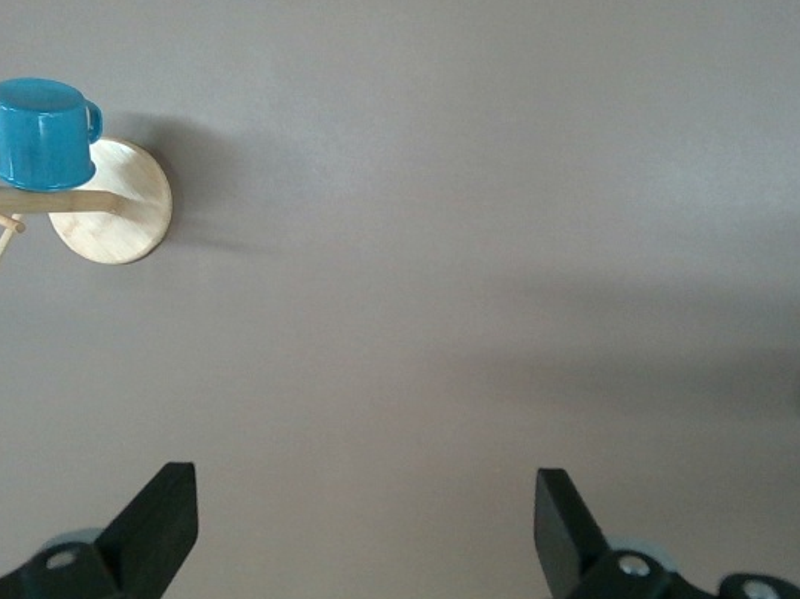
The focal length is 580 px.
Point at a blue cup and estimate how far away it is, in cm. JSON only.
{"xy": [46, 124], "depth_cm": 44.6}
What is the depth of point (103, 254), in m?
0.604
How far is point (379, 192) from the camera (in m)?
0.598
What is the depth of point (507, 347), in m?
0.612
